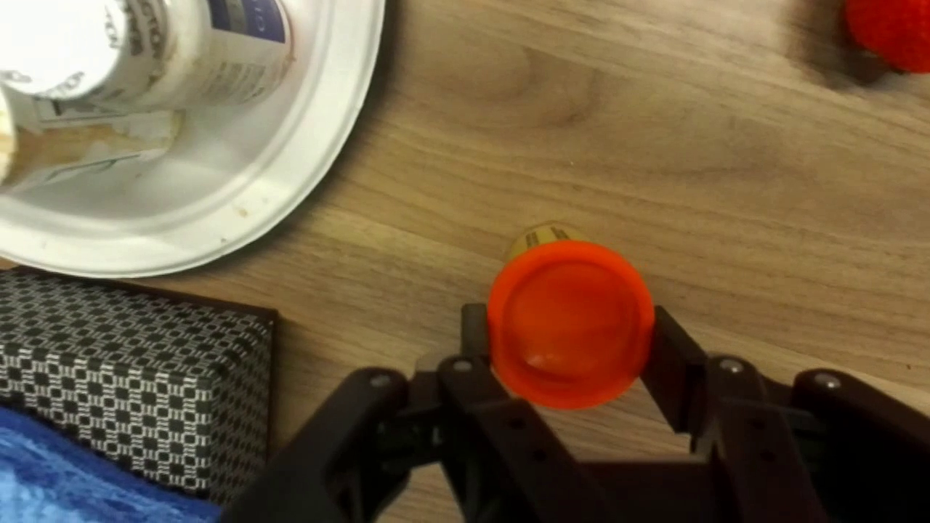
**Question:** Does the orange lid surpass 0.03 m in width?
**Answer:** yes

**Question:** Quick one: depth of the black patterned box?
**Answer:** It's roughly 0.167 m from the lens.

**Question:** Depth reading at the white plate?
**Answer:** About 0.197 m from the camera.

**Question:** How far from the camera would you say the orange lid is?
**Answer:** The orange lid sits about 0.153 m away.

